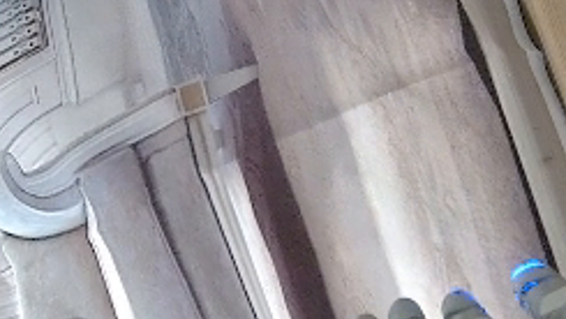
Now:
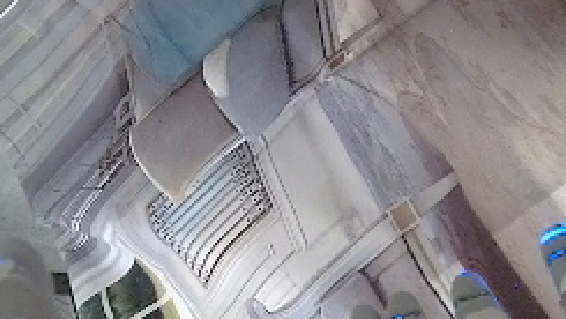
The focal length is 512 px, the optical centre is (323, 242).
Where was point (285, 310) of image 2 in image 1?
[41, 174]
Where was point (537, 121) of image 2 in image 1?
[349, 36]
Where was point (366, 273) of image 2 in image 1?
[136, 150]
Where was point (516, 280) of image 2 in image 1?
[288, 194]
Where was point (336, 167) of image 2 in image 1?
[132, 21]
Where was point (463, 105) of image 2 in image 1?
out of view
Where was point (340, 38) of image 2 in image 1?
out of view
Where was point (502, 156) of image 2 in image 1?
[307, 61]
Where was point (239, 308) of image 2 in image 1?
out of view
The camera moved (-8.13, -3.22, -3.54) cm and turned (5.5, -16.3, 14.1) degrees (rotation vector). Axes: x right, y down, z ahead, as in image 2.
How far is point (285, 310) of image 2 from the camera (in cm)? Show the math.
Match in image 1: (41, 174)
Lens distortion: small
With the camera's turn undone = (41, 174) rotated by (-5.5, 16.3, -14.1) degrees = (207, 274)
Shift in x = 207 − 285 = -78 px
Pixels from centre = 207 − 323 = -116 px
Depth = (focal length × move right − pixels from centre × move ahead) ÷ shift = (512 × (-8.13) − (-116) × (-3.54)) ÷ (-78) = (-4162.56 − 410.64) ÷ (-78) = -4573.2 ÷ (-78) = 58.6 cm
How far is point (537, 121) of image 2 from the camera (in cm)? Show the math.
Match in image 1: (349, 36)
Lens distortion: small, but non-square pixels can throw off triangulation
Depth ≈ 44.3 cm
